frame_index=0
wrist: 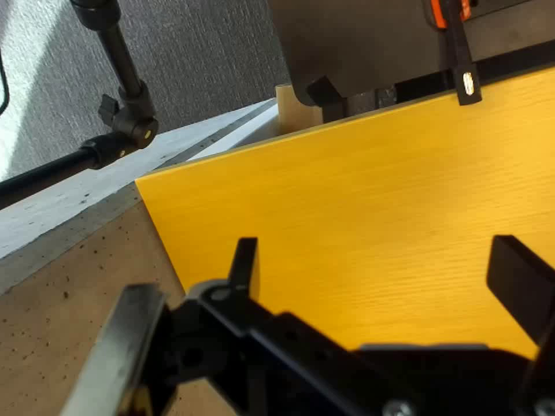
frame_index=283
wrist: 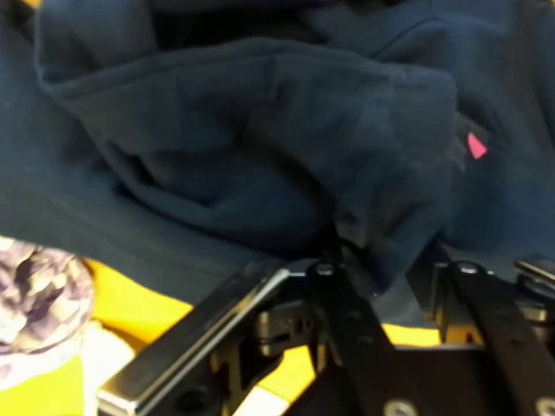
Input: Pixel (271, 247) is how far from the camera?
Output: Its depth is about 14.5 centimeters.
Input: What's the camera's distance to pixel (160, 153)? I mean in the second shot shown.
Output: Estimated at 13.6 centimeters.
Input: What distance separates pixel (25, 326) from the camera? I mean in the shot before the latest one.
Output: Around 40.5 centimeters.
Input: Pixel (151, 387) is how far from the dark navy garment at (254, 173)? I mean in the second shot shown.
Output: About 7.5 centimeters.
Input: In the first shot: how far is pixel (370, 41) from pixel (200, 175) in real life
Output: Straight line: 25.3 centimeters.
